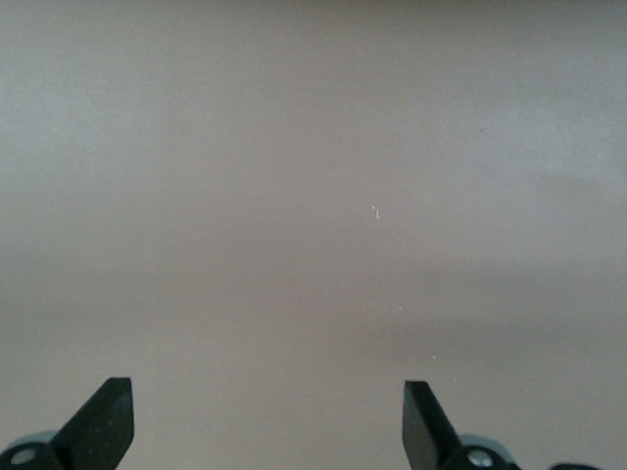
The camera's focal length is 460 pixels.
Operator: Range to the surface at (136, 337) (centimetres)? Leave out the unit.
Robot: 56.0
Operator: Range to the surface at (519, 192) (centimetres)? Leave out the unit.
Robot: 57.3
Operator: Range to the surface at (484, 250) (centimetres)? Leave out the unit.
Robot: 57.8
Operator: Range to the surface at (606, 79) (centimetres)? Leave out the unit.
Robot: 56.3
